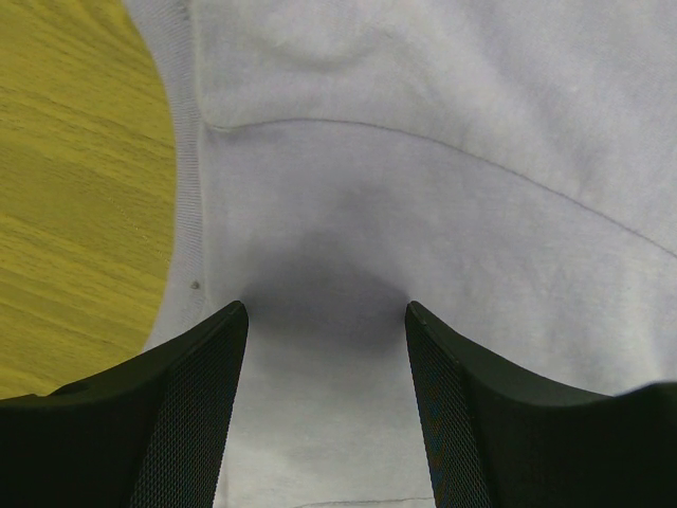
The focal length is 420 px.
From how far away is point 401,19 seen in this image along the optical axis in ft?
0.447

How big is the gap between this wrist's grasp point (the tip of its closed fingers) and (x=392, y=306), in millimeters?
28

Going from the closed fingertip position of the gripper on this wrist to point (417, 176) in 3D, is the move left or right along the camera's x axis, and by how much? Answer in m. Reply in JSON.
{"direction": "right", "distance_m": 0.033}

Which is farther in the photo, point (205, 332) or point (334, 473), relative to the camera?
point (334, 473)

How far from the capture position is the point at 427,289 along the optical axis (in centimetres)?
15.7

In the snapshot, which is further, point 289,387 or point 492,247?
point 289,387

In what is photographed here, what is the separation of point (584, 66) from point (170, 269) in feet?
0.542

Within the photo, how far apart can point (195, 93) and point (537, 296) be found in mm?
146

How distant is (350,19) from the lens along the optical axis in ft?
0.452

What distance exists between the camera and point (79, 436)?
0.181ft

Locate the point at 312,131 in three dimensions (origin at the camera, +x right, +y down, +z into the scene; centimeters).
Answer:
(-1.0, -4.5, 14.7)

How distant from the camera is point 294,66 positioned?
0.143m

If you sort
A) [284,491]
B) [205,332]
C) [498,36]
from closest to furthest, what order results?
[205,332] < [498,36] < [284,491]

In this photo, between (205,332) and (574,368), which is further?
(574,368)

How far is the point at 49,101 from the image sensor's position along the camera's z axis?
0.502 ft

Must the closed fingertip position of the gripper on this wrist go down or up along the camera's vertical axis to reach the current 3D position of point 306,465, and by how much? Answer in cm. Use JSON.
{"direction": "down", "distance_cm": 7.0}

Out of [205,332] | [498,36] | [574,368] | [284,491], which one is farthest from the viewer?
[284,491]

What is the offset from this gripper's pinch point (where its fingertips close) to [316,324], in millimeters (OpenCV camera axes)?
(-3, 7, 15)

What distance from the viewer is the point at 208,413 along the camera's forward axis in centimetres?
10.5

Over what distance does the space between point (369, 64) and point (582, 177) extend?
0.083 metres

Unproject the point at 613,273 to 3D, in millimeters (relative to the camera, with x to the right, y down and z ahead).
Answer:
(99, 5, 149)

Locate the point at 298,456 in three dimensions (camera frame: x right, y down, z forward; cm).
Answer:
(-1.8, 8.5, 17.8)

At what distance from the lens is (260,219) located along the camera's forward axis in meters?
0.156

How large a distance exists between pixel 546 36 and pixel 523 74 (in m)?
0.013

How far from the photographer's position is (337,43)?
140 millimetres

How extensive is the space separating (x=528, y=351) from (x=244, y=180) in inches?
4.96

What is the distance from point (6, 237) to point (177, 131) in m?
0.087
